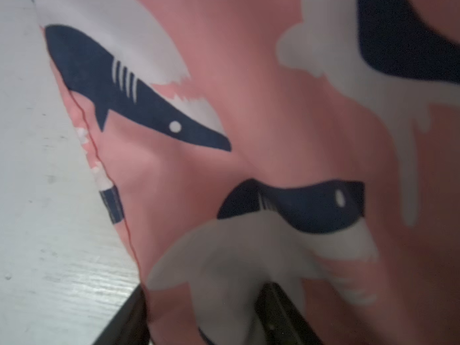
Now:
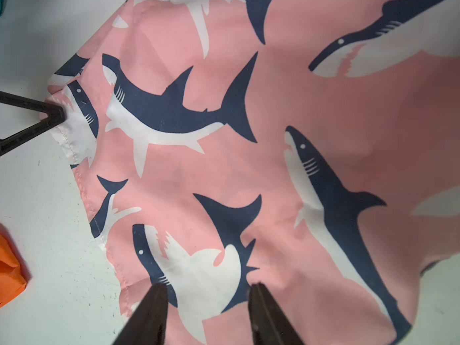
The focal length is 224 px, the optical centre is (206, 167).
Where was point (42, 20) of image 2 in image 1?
out of view
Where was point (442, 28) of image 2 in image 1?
out of view
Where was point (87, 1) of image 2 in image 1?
out of view
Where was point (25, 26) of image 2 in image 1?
out of view
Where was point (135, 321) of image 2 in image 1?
on the gripper
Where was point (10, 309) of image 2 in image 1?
out of view
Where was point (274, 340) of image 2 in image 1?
on the gripper
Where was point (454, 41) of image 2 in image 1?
out of view
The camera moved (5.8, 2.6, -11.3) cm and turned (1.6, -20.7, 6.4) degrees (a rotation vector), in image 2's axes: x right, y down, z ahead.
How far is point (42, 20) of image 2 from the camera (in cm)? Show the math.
Same point in image 1: out of view, so can't triangulate
Depth by eye ~ 27.9 cm
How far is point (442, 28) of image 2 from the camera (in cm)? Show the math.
Same point in image 1: out of view, so can't triangulate
Depth by eye ~ 13.0 cm
